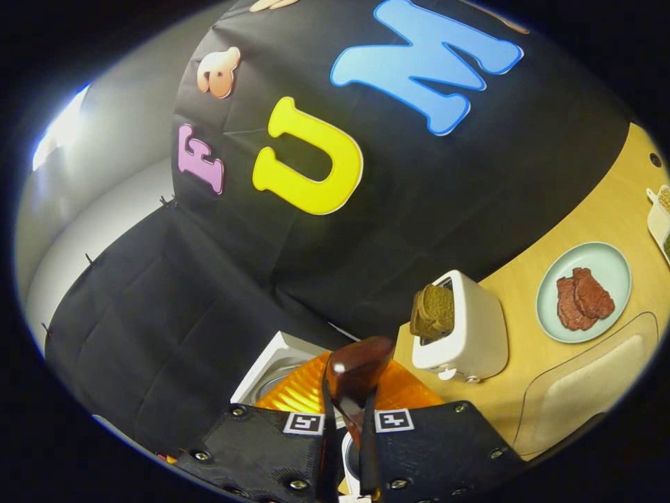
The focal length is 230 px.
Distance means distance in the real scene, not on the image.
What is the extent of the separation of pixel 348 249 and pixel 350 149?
0.303m

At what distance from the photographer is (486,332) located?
298 mm

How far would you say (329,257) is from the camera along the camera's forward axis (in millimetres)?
662

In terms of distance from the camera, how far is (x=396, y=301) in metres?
0.656

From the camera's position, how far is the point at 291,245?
2.280 feet

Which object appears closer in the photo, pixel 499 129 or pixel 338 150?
pixel 499 129

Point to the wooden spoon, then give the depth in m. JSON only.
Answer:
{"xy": [355, 377], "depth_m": 0.083}

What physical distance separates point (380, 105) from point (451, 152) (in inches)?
6.58

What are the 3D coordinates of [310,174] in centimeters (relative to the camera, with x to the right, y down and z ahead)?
(-6.2, -21.3, 51.0)

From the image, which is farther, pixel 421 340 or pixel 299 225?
pixel 299 225

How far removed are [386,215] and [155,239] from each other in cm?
128.0

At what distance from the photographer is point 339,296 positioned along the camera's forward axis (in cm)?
73.8

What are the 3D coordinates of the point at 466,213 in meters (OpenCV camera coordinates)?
(0.272, -0.092, 0.399)

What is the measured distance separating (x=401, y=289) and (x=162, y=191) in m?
1.767

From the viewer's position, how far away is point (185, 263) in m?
1.023

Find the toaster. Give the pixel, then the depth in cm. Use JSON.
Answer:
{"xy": [467, 328], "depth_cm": 28.2}

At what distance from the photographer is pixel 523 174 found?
280mm

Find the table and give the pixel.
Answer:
[603,209]

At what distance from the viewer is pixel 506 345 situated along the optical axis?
11.71 inches

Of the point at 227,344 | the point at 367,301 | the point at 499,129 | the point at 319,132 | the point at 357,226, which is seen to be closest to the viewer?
the point at 499,129
